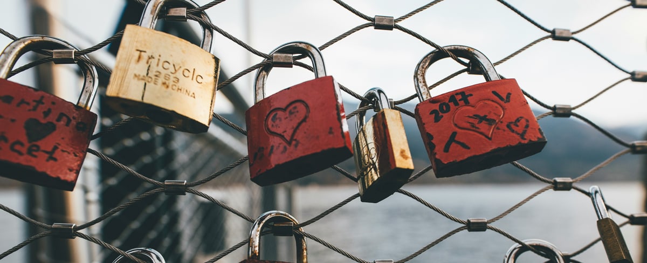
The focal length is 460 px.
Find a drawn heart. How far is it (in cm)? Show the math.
Pixel: (479, 117)
Edges: (453, 120), (502, 115)
Size in pixels = sqrt((502 - 453)^2 + (120 - 115)^2) = 49 px
Real size: about 2.1 cm
Distance from the camera = focal length * real size / size in pixels = 460 * 2.1 / 49 = 19.7 cm
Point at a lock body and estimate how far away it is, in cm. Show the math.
Pixel: (477, 128)
Edges: (420, 134), (536, 120)
Size in pixels = sqrt((536 - 420)^2 + (134 - 120)^2) = 117 px
Real size: about 4.8 cm
Distance from the camera = focal length * real size / size in pixels = 460 * 4.8 / 117 = 18.9 cm
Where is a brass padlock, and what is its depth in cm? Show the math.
Pixel: (381, 150)
Edges: (378, 88), (382, 199)
Size in pixels = sqrt((382 - 378)^2 + (199 - 88)^2) = 111 px
Real size: about 4.5 cm
Distance from the camera = focal length * real size / size in pixels = 460 * 4.5 / 111 = 18.6 cm
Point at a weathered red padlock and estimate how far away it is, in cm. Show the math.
Pixel: (295, 125)
Edges: (277, 182), (317, 49)
Size in pixels = sqrt((317 - 277)^2 + (182 - 49)^2) = 139 px
Real size: about 5.5 cm
Distance from the camera = focal length * real size / size in pixels = 460 * 5.5 / 139 = 18.2 cm
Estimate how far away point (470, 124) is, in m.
0.188
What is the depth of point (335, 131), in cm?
16.9
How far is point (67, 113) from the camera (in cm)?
17.9
